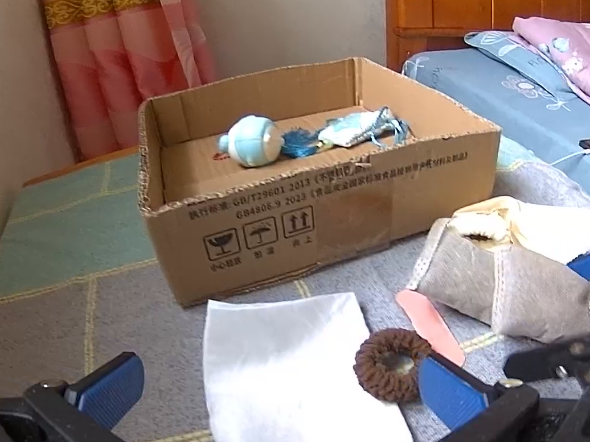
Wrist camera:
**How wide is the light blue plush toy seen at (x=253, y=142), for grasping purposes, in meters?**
0.046 meters

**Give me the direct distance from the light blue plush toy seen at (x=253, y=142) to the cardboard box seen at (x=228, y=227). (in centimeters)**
13.5 centimeters

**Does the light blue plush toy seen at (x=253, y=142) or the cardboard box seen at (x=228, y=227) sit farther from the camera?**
The light blue plush toy

